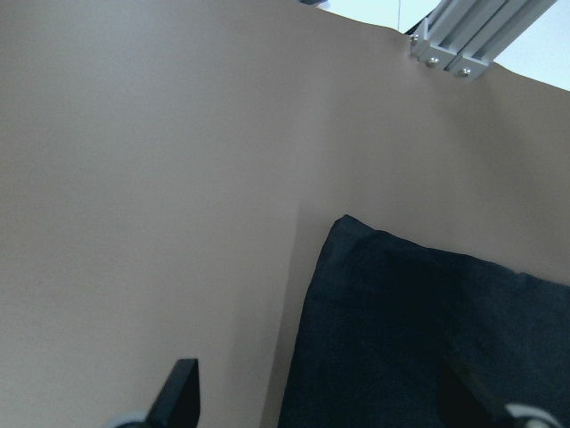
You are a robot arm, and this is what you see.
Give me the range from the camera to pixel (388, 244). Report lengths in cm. Close to 30.3 cm.
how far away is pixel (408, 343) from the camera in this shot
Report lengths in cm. I'd say 28.2 cm.
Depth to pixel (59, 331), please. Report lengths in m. Somewhere near 0.239 m.
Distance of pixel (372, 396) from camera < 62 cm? Yes.
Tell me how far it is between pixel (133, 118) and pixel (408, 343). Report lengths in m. I'd say 0.248 m.
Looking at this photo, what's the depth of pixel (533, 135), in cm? Pixel (533, 135) sits about 38.6 cm away.
